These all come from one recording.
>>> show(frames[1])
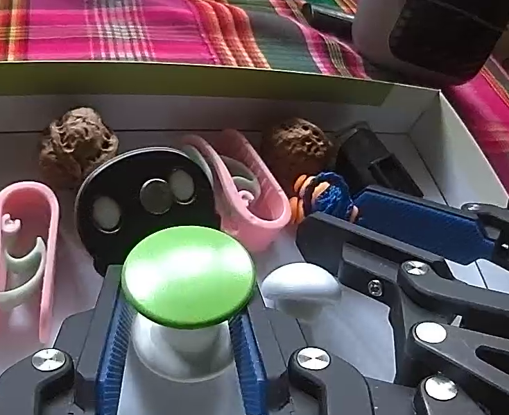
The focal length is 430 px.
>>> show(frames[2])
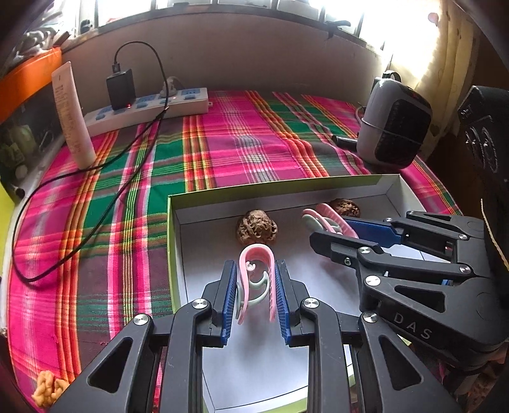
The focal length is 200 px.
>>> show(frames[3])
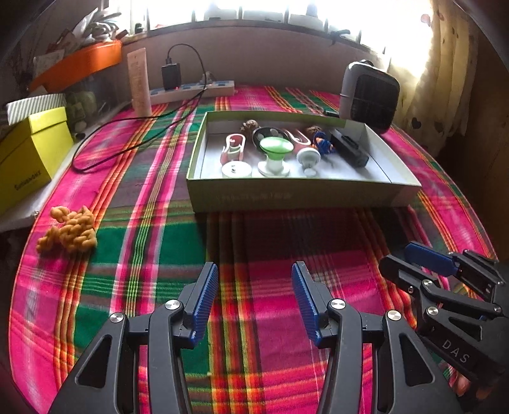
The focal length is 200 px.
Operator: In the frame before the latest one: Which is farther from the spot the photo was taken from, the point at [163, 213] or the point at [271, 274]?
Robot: the point at [163, 213]
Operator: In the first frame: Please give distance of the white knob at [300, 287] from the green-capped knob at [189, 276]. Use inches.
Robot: 1.5 inches
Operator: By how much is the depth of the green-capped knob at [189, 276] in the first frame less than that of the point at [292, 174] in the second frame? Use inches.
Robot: 4.1 inches
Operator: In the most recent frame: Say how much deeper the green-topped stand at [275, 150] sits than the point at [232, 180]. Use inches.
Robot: 1.5 inches
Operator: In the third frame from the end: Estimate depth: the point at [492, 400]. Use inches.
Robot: 2.7 inches
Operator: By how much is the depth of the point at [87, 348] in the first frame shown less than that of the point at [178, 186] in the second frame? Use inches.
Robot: 3.8 inches
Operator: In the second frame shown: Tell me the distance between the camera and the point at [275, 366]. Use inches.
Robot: 3.8 inches
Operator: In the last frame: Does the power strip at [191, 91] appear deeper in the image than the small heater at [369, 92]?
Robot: yes
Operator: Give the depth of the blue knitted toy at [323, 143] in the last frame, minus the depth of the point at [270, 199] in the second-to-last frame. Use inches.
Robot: 2.4 inches
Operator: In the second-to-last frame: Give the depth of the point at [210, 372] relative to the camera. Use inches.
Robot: 3.6 inches
